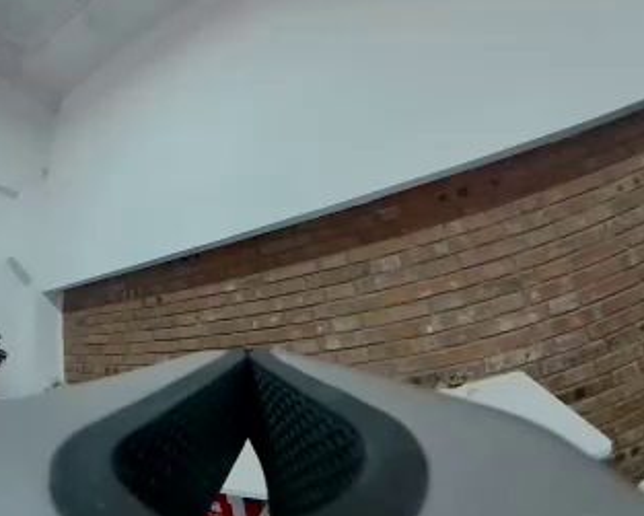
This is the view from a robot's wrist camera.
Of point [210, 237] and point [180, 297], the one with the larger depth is point [180, 297].
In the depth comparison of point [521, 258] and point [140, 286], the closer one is point [521, 258].
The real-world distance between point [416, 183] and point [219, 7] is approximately one hundred fifty-seven centimetres.
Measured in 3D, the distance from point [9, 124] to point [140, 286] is one hundred eighty-one centimetres.
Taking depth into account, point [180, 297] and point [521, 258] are one hundred forty centimetres apart.
